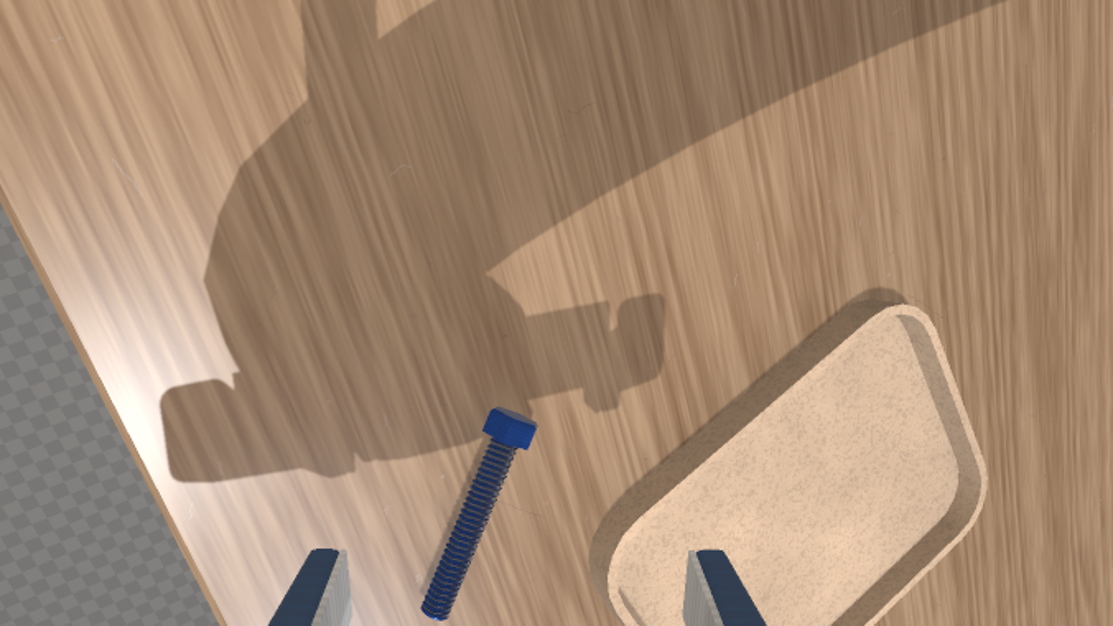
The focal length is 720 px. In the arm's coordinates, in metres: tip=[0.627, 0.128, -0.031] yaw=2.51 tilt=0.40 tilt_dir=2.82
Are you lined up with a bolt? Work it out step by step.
Bolt: pixel (478, 508)
Going straight down, the gripper lands at: (440, 478)
Error right in the picture: about 0.007 m
Error up in the picture: about -0.006 m
Picture right, in the arm's axes = (cos(yaw), sin(yaw)) = (cos(2.51), sin(2.51)) = (-0.807, 0.590)
Picture up, in the arm's axes = (-sin(yaw), cos(yaw)) = (-0.590, -0.807)
Move = error right * picture right + error up * picture up = 0.007 * (-0.807, 0.590) + (-0.006) * (-0.590, -0.807) = (-0.002, 0.009) m
New position = tip + move = (0.627, 0.128) + (-0.002, 0.009) = (0.625, 0.137) m
Distance to move = sqrt((-0.002)^2 + 0.009^2) = 0.009 m
Lined up (within 0.02 m)? 0.009 < 0.02, so yes
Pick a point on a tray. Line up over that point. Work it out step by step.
Tray: pixel (802, 499)
Going straight down, the gripper lands at: (440, 478)
Error right in the picture: about 0.120 m
Error up in the picture: about -0.025 m
Picture right, in the arm's axes = (cos(yaw), sin(yaw)) = (cos(2.51), sin(2.51)) = (-0.807, 0.590)
Picture up, in the arm's axes = (-sin(yaw), cos(yaw)) = (-0.590, -0.807)
Move = error right * picture right + error up * picture up = 0.120 * (-0.807, 0.590) + (-0.025) * (-0.590, -0.807) = (-0.082, 0.091) m
New position = tip + move = (0.627, 0.128) + (-0.082, 0.091) = (0.545, 0.219) m
Distance to move = sqrt((-0.082)^2 + 0.091^2) = 0.122 m
Already lined up (within 0.02 m)? 0.122 >= 0.02, so no
